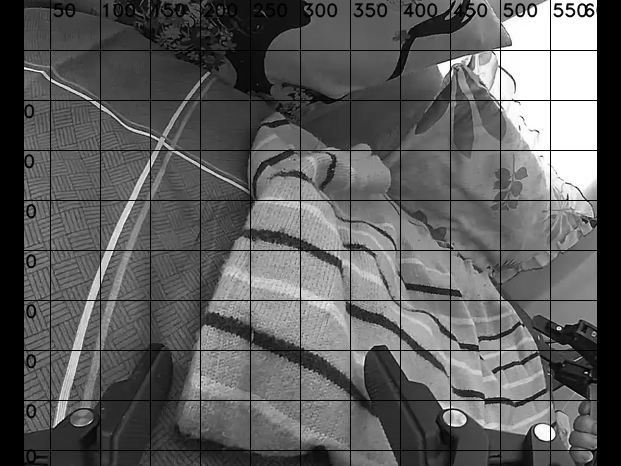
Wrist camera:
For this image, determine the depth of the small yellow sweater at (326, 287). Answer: 11.8 centimetres.
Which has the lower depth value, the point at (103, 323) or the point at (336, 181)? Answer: The point at (103, 323).
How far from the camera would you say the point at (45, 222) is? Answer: 10.1 centimetres.
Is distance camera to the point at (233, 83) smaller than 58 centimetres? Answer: Yes.
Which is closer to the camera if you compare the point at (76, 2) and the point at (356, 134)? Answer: The point at (76, 2).
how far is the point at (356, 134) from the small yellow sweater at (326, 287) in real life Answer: 34.8 centimetres.
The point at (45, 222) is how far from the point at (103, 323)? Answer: 4.9 centimetres.
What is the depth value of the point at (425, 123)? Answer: 38.0 centimetres.
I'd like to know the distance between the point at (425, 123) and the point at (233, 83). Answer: 23.1 centimetres.
